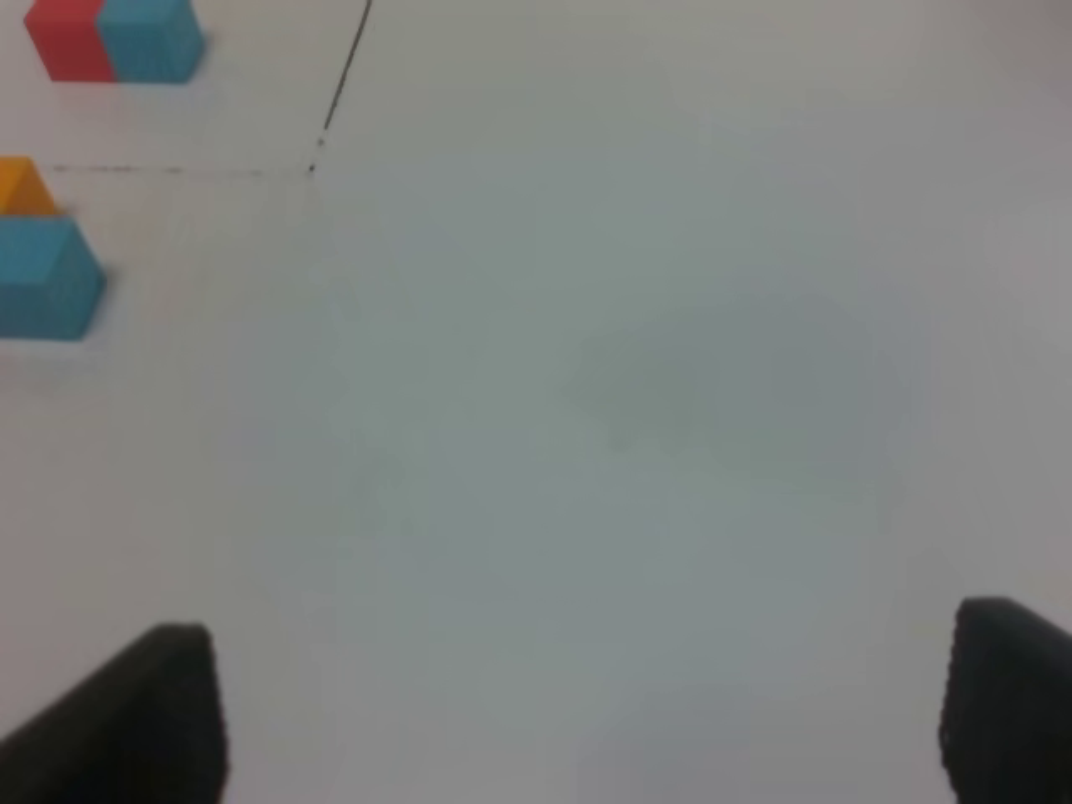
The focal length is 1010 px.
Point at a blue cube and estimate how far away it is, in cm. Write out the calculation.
Pixel: (42, 275)
Edge pixels: (52, 215), (52, 339)
Span in pixels = 339 - 215 = 124 px
Physical span ≈ 5.5 cm
Distance = focal length · physical span / span in pixels = 1010 · 5.5 / 124 = 44.8 cm
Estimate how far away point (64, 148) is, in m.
0.545
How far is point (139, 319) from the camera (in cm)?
46.7
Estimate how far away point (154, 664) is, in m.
0.105
